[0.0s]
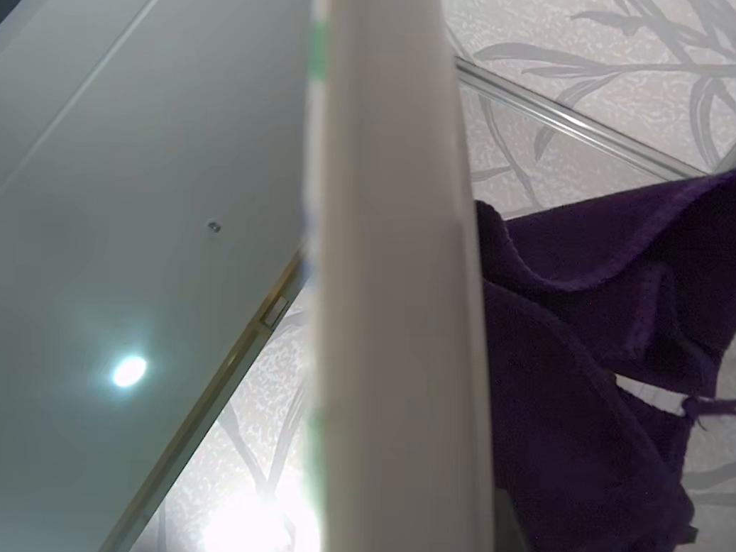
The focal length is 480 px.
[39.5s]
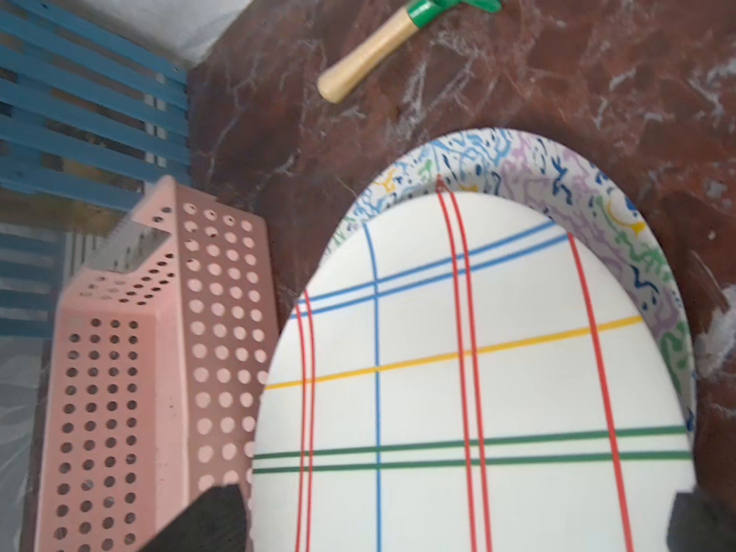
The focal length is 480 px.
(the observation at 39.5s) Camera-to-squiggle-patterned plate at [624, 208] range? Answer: 0.20 m
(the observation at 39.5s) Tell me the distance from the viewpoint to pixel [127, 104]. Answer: 0.54 m
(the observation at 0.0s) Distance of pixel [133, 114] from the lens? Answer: 1.73 m
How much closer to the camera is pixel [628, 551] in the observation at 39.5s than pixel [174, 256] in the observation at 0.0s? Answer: 2.00 m
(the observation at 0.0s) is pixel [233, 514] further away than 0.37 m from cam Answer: yes
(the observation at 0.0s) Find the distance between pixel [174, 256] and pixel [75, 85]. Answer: 0.76 m
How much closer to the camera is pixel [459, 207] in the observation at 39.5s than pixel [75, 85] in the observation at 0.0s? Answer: 1.32 m
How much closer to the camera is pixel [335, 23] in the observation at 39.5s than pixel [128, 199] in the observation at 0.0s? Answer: 1.47 m
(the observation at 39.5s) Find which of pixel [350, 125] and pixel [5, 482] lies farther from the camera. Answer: pixel [5, 482]
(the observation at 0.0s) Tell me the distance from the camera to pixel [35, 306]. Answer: 1.84 m
